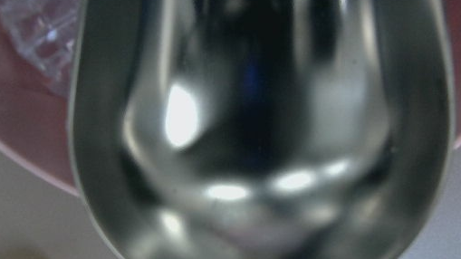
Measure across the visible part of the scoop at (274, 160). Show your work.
Real size ≈ 10.9 cm
Edges: (72, 160), (447, 160)
Apparent size = 447 - 72 = 375 px
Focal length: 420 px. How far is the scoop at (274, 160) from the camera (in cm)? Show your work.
Distance from the camera = focal length * real size / apparent size = 420 * 10.9 / 375 = 12.2 cm
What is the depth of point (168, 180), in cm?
11.9
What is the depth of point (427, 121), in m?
0.12
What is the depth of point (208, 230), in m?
0.12
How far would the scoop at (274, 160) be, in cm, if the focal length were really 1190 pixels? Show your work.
Distance from the camera = focal length * real size / apparent size = 1190 * 10.9 / 375 = 34.6 cm
